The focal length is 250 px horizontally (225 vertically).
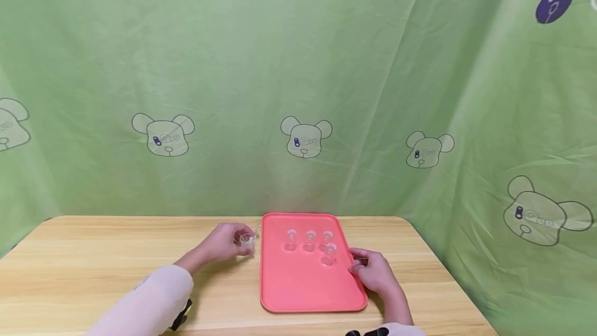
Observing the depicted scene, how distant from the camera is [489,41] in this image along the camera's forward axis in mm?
545

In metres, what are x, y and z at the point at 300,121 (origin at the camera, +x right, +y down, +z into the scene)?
(0.004, -0.119, 0.586)

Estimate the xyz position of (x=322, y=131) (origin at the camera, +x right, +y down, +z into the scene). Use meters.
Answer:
(0.057, -0.096, 0.607)

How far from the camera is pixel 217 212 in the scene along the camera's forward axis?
2.334ft

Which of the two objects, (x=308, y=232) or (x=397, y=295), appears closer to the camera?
(x=397, y=295)

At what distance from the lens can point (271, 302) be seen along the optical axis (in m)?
0.502

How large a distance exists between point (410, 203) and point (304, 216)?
330 mm

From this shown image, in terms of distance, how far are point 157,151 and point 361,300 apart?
56.9cm

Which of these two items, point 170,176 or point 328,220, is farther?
point 328,220

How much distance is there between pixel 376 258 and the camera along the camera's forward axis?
1.787 ft

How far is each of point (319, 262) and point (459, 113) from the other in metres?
0.519

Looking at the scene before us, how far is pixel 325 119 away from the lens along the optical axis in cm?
59.1

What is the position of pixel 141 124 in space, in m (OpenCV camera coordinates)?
(-0.332, -0.103, 0.524)

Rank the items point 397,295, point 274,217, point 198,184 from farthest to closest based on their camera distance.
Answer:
point 274,217
point 198,184
point 397,295

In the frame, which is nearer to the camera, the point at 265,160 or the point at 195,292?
the point at 195,292

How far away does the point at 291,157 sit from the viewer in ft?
2.097

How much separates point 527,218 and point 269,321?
500 mm

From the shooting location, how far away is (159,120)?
0.527 metres

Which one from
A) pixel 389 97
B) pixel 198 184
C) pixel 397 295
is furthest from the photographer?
pixel 198 184

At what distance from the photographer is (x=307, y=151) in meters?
0.633

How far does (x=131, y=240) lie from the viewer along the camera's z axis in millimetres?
587

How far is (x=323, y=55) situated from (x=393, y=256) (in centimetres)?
54.8

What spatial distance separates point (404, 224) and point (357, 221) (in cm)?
14.8
